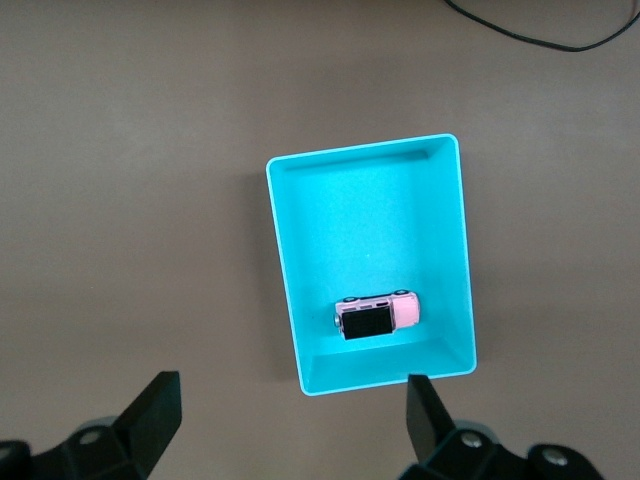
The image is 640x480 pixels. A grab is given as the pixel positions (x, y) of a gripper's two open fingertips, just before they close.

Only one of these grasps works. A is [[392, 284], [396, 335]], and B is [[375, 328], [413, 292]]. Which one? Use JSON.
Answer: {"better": "A", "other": "finger_hits_object"}

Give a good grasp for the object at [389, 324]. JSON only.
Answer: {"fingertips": [[370, 285], [375, 340]]}

